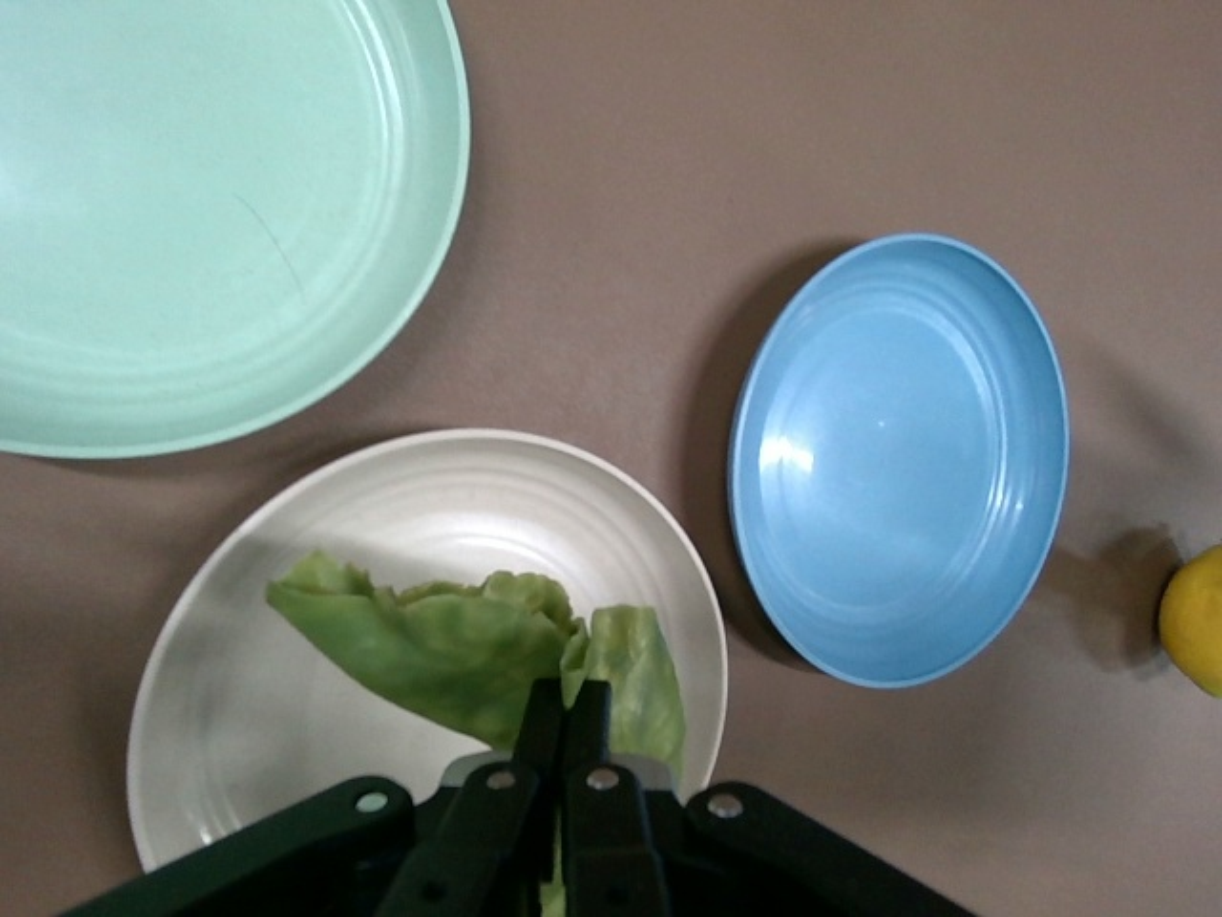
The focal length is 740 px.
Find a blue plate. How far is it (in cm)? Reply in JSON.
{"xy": [902, 444], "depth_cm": 33.9}
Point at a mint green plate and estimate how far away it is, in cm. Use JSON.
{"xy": [235, 172], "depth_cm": 21.2}
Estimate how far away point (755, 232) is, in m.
0.299
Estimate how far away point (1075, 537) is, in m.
0.405
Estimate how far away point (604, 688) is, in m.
0.154
